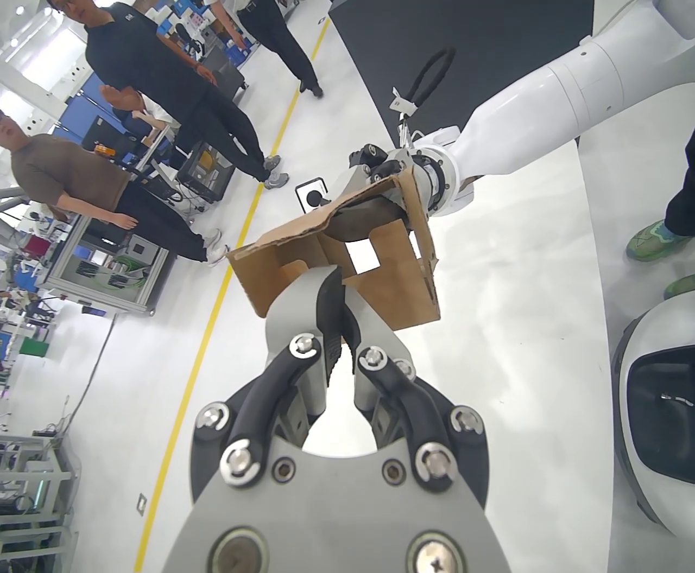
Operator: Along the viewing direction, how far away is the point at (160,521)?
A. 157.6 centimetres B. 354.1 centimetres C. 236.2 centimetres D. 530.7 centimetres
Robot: A.
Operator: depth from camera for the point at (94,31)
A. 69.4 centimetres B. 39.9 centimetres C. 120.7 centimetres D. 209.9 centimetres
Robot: C.
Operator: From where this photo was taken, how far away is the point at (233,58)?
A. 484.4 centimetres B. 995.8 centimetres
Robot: A.
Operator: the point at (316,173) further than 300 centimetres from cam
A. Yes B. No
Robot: B.
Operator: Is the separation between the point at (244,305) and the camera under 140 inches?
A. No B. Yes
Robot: B.
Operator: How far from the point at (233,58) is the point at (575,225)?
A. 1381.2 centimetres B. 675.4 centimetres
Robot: B.
